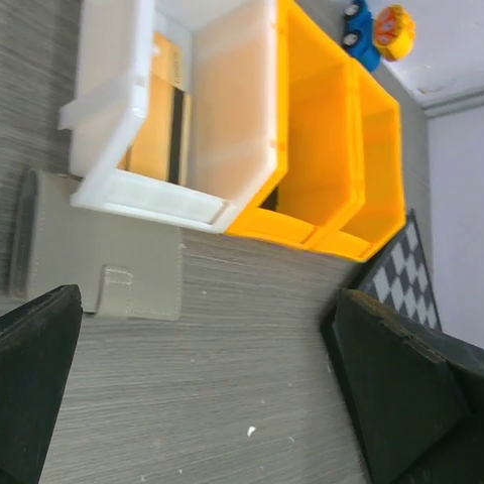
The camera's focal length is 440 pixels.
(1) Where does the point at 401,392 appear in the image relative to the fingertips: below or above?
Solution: below
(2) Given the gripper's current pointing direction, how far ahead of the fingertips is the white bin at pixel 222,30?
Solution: approximately 257 mm
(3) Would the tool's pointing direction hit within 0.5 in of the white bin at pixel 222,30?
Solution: no
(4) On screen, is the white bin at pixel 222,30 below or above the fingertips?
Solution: above
